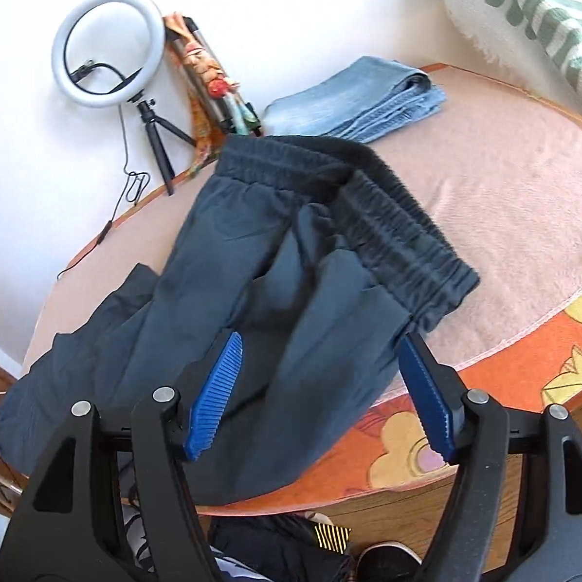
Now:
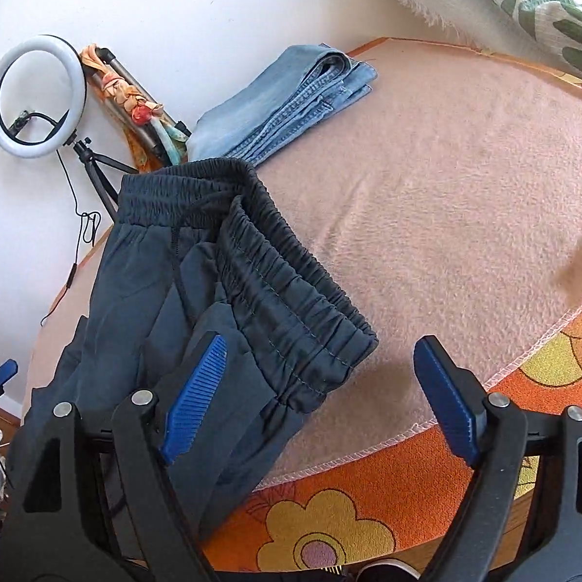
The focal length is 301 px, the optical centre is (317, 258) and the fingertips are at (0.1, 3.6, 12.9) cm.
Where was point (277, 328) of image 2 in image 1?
[408, 267]
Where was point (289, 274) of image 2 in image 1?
[417, 230]
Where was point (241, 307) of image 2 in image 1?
[367, 252]
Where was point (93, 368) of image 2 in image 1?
[174, 305]
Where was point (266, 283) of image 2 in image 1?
[396, 235]
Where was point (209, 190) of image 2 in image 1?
[322, 161]
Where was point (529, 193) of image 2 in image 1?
[566, 206]
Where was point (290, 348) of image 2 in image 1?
[422, 280]
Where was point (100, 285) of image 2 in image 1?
[192, 229]
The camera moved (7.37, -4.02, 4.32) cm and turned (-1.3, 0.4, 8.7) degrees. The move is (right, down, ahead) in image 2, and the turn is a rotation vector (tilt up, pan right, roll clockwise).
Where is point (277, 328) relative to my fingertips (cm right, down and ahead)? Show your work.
Match in image 1: (408, 267)
Lens distortion: small
Without the rotation = (408, 267) rotated by (1.3, -0.4, -8.7) degrees = (406, 247)
Disparity in x = 406 − 277 = 129 px
Pixels from centre = 406 − 317 = 89 px
Depth = (focal length × move right − pixels from centre × move ahead) ÷ disparity = (301 × 7.37 − 89 × 4.32) ÷ 129 = (2218.37 − 384.48) ÷ 129 = 1833.89 ÷ 129 = 14.2 cm
Right of the camera = (x − centre x) × depth ÷ focal length = (277 − 317) × 14.2 ÷ 301 = -1.9 cm
Down from the camera = (y − centre y) × depth ÷ focal length = (328 − 258) × 14.2 ÷ 301 = 3.3 cm
Offset = (right, down, depth) − fingertips = (-1.9, 3.3, 14.2) − (0.1, 3.6, 12.9) = (-2.0, -0.3, 1.3) cm
Between the fingers? maybe
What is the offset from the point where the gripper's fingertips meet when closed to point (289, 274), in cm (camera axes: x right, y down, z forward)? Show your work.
Match in image 1: (417, 230)
Lens distortion: small
Without the rotation = (417, 230) rotated by (1.3, -0.4, -8.7) degrees = (409, 209)
Disparity in x = 409 − 289 = 120 px
Pixels from centre = 409 − 317 = 92 px
Depth = (focal length × move right − pixels from centre × move ahead) ÷ disparity = (301 × 7.37 − 92 × 4.32) ÷ 120 = (2218.37 − 397.44) ÷ 120 = 1820.93 ÷ 120 = 15.2 cm
Right of the camera = (x − centre x) × depth ÷ focal length = (289 − 317) × 15.2 ÷ 301 = -1.4 cm
Down from the camera = (y − centre y) × depth ÷ focal length = (274 − 258) × 15.2 ÷ 301 = 0.8 cm
Offset = (right, down, depth) − fingertips = (-1.4, 0.8, 15.2) − (0.1, 3.6, 12.9) = (-1.5, -2.8, 2.3) cm
Between the fingers? no
